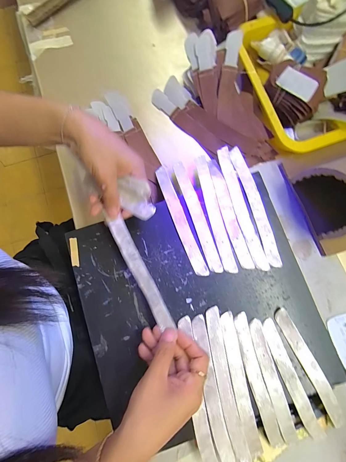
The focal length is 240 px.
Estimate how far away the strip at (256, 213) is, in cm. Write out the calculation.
Endpoints: (234, 147), (278, 268)
Physical size ≈ 18.7 cm
Size in the image = √((278 - 234)² + (268 - 147)²) = 129 px
Depth = focal length · physical size / size in the image = 240 · 18.7 / 129 = 34.8 cm
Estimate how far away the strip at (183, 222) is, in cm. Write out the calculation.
Endpoints: (158, 168), (203, 275)
Physical size ≈ 17.6 cm
Size in the image = √((203 - 158)² + (275 - 168)²) = 116 px
Depth = focal length · physical size / size in the image = 240 · 17.6 / 116 = 36.4 cm
